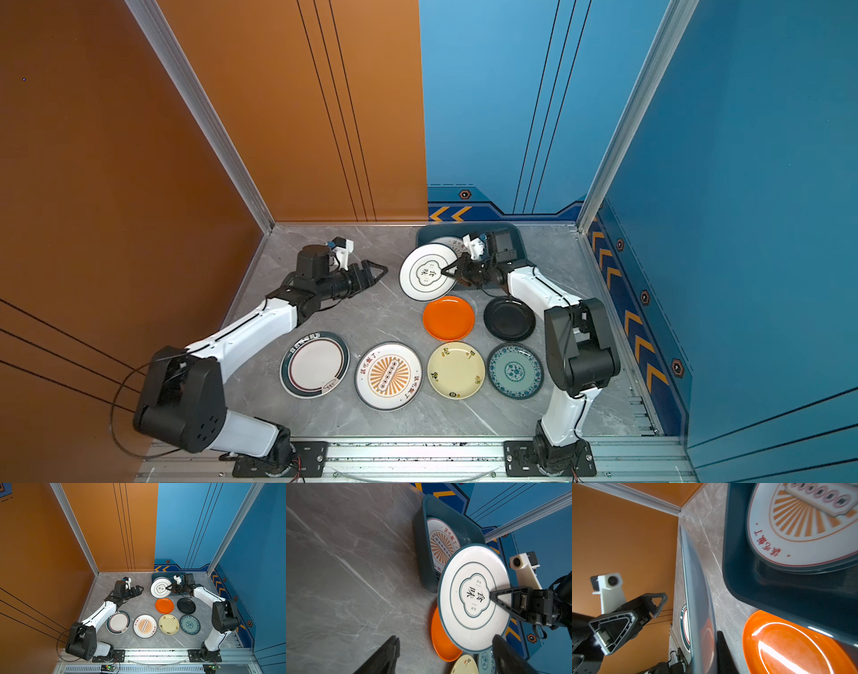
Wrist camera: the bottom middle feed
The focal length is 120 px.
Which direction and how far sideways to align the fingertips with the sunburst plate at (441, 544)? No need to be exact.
left by 8 millimeters

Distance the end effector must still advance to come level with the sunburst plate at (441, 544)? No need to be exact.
approx. 301 millimeters

